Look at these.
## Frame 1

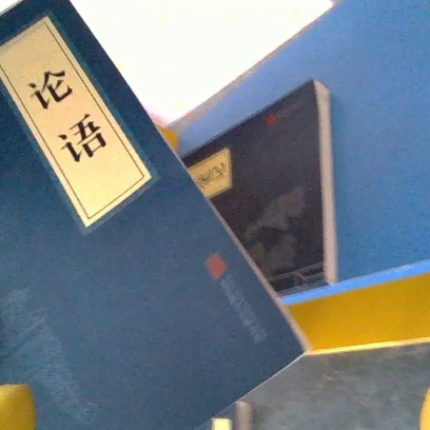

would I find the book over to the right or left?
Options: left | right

left

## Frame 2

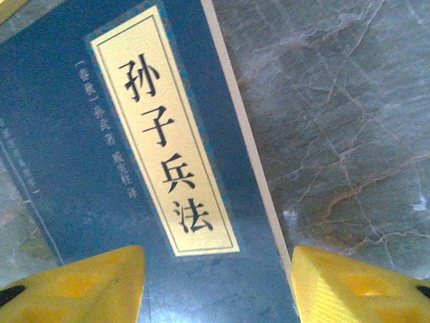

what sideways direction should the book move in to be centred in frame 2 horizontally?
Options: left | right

right

